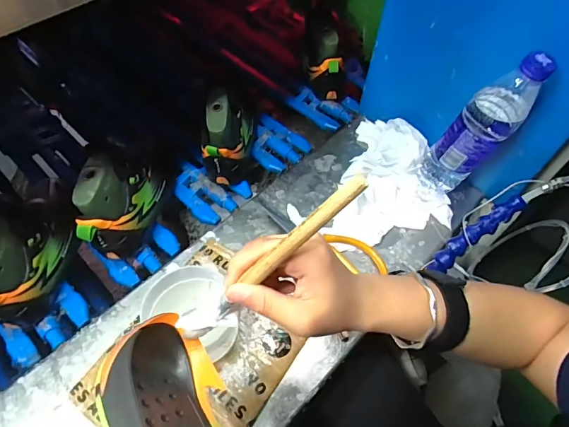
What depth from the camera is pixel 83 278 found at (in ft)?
2.618

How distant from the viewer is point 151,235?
584 mm

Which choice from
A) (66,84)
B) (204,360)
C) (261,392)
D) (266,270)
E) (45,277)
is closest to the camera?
(266,270)

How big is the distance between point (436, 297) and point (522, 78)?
0.922 feet

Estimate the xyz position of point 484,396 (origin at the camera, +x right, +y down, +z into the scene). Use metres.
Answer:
(0.450, 0.411, 0.900)

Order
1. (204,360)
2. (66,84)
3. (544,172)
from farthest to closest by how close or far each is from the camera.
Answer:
(66,84)
(544,172)
(204,360)

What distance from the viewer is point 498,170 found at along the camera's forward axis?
1.936 feet

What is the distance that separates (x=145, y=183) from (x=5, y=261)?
0.190m

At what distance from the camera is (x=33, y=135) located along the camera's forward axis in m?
0.685

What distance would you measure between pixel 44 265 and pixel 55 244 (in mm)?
37

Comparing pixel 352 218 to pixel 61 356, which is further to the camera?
pixel 352 218

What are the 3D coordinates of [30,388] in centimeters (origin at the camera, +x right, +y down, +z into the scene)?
(-27.4, 18.8, 43.1)

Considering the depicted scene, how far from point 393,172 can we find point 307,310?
381mm

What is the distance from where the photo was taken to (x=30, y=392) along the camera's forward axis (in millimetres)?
430

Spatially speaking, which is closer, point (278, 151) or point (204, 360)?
point (204, 360)

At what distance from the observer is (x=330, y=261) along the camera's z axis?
10.46 inches

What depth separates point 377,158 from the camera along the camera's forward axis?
23.85 inches

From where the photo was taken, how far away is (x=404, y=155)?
24.09 inches

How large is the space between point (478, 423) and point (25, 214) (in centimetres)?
100.7

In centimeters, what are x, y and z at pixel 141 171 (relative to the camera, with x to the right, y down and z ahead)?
(-20.1, -5.9, 56.4)

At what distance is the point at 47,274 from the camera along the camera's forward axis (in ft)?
1.625

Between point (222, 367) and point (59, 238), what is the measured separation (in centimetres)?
28.2

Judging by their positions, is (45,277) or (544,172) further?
(544,172)
